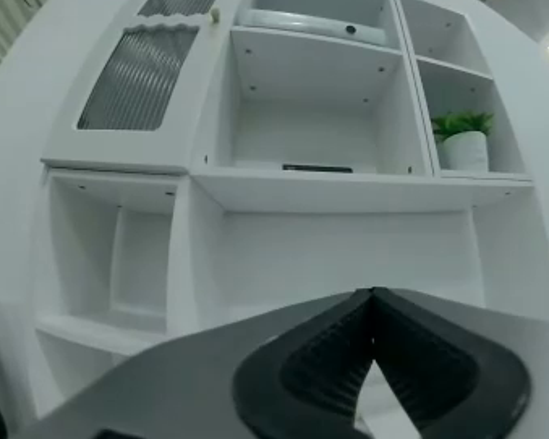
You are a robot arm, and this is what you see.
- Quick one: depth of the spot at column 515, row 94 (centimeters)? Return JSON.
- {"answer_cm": 62.9}
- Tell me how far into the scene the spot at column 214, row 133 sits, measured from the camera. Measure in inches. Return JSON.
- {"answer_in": 18.2}
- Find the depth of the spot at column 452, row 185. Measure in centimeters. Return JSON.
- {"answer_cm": 35.3}
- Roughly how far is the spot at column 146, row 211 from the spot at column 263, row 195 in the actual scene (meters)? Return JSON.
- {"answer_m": 0.300}
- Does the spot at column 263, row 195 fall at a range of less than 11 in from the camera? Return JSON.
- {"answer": false}
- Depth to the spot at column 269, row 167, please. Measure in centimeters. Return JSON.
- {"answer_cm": 62.1}
